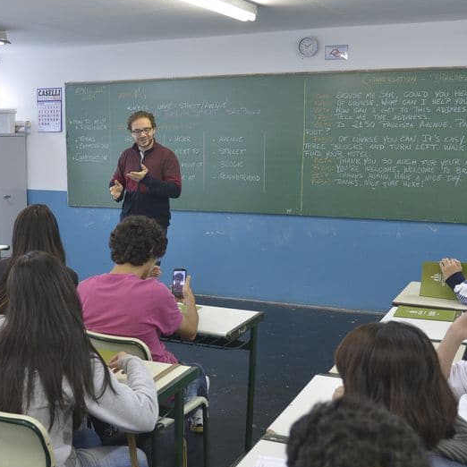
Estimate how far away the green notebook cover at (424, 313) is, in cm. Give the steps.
Edges: (394, 311), (458, 315)
True size ≈ 33.3 cm
Size in the image = sqrt((458 - 394)^2 + (315 - 311)^2) = 64 px
Focal length ≈ 720 px
Distance = focal length * true size / size in the image = 720 * 33.3 / 64 = 374.6 cm
